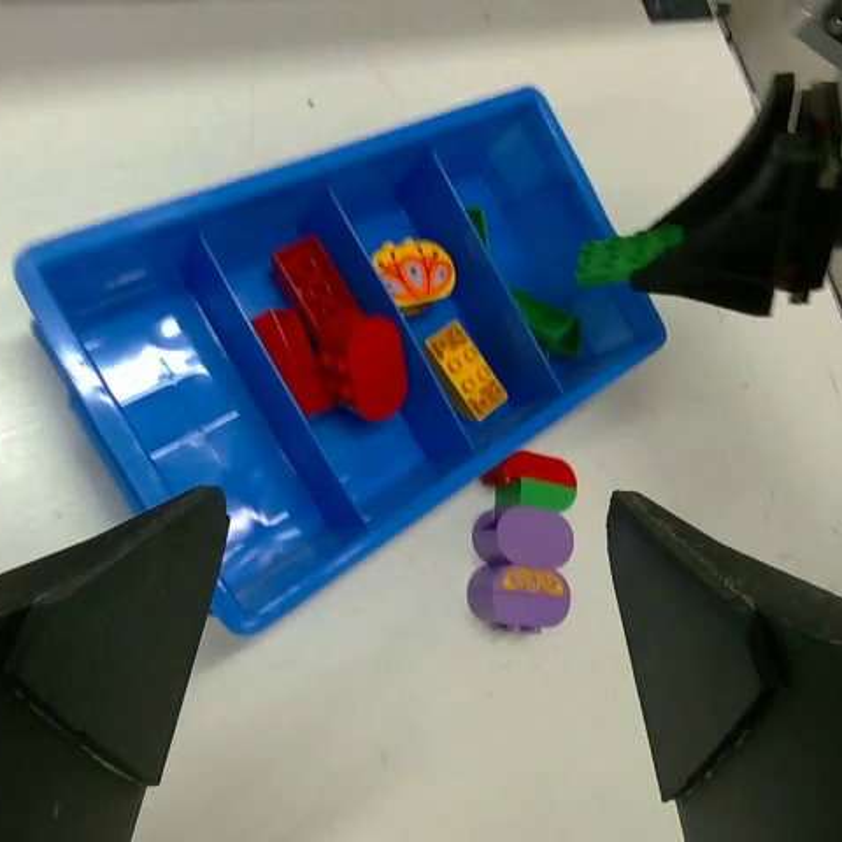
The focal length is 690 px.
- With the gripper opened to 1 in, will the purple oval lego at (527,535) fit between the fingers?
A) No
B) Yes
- A
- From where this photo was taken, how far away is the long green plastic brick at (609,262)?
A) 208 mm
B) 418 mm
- B
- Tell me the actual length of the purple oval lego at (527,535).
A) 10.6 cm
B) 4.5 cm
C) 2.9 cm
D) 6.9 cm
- D
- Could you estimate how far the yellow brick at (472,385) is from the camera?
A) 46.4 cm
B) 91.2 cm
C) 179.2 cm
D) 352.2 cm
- A
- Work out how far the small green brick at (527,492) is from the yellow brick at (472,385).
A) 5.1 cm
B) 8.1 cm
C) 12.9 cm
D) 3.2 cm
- B
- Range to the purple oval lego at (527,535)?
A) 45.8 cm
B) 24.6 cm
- A
